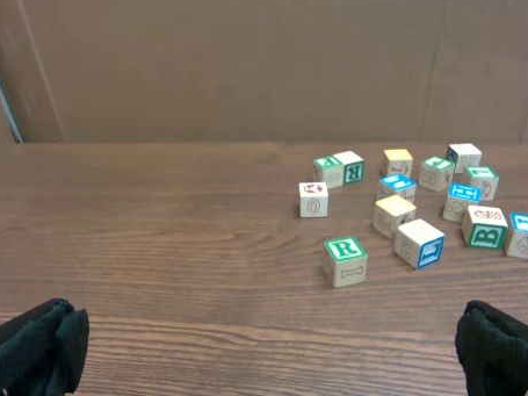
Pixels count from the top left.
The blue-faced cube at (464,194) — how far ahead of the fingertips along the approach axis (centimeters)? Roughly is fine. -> 28 centimeters along the approach axis.
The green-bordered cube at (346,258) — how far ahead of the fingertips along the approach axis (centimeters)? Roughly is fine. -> 19 centimeters along the approach axis.
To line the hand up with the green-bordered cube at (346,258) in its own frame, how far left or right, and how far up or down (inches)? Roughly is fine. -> It's 3 inches right and 5 inches down.
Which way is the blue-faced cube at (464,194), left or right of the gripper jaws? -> Right, judging by the image.
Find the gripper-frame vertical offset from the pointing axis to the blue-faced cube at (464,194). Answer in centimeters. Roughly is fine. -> It's 11 centimeters down.
